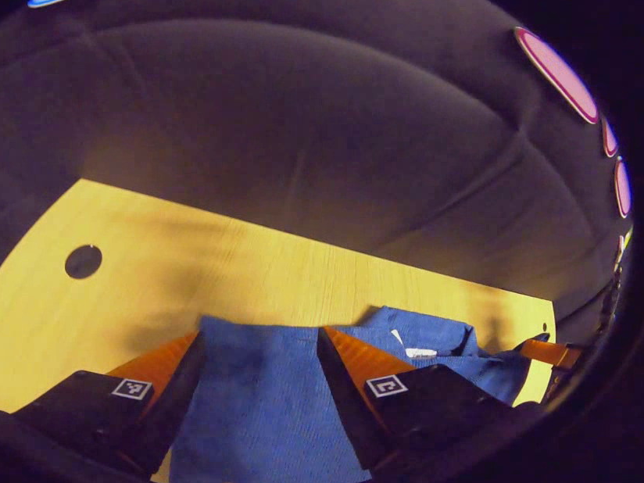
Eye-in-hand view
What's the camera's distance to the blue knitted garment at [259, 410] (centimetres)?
19 centimetres.
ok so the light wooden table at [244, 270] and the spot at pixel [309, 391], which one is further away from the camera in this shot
The light wooden table at [244, 270].
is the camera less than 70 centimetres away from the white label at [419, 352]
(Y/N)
Y.
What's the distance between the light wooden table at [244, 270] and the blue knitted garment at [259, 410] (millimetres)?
188 millimetres.
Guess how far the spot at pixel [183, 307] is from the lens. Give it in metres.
0.24 metres.
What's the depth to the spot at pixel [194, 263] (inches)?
11 inches.
